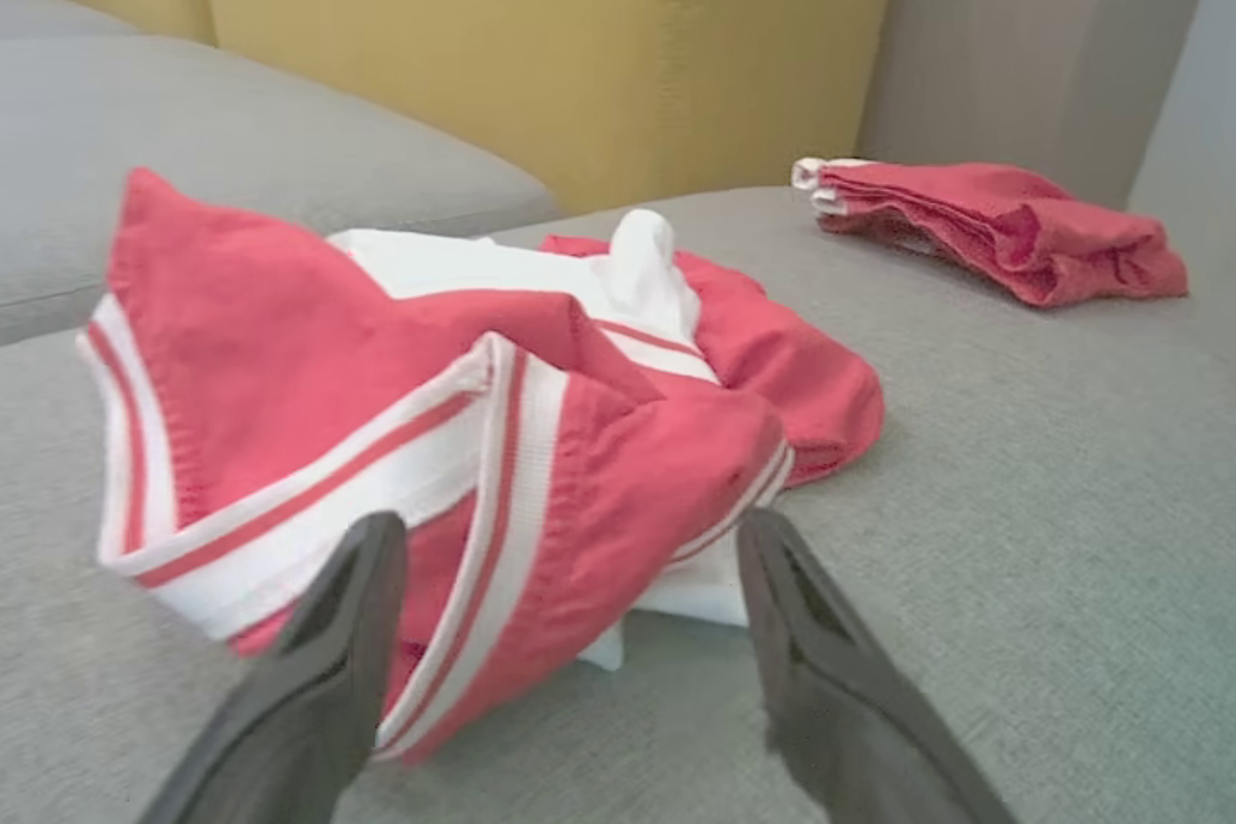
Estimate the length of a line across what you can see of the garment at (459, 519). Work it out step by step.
True size ≈ 12.3 cm
Endpoints: (106, 407), (652, 581)
Apparent size = √((652 − 106)² + (581 − 407)²) = 573 px
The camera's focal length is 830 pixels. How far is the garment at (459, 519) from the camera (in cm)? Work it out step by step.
Depth = focal length × true size / apparent size = 830 × 12.3 / 573 = 17.8 cm
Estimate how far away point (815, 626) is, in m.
0.085
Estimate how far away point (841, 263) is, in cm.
44.1
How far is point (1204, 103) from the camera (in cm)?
78.9
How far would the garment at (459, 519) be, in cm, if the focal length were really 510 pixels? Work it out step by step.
Depth = focal length × true size / apparent size = 510 × 12.3 / 573 = 10.9 cm
